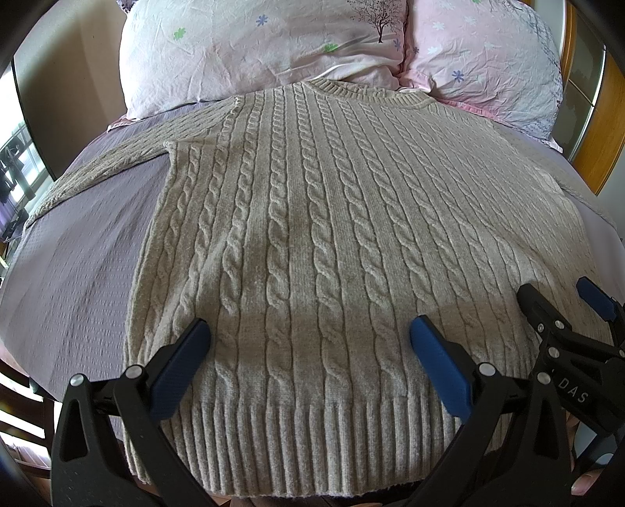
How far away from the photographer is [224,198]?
15.7 centimetres

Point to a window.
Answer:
(15,171)

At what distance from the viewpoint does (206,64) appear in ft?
0.822

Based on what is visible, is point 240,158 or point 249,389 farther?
point 240,158

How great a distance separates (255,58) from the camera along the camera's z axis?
0.852 feet

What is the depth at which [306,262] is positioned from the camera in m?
0.127

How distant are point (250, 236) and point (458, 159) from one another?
0.218 meters

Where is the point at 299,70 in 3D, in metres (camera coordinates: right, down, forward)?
(-0.014, -0.284, 0.288)

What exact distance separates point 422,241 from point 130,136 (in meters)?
0.426

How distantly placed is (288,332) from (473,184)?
0.202 meters

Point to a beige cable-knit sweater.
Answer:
(313, 234)

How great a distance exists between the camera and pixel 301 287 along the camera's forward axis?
11.9 centimetres

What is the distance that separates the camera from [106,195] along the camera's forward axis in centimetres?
19.0

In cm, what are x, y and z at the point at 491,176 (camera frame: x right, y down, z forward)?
(19.4, -8.4, 19.0)

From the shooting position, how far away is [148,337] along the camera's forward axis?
101 millimetres

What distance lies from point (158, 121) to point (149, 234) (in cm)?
30.3

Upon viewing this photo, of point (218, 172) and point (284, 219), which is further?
point (218, 172)

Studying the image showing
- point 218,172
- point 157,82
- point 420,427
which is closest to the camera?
point 420,427

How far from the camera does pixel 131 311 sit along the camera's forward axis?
10.6cm

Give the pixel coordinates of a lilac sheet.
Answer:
(78, 265)
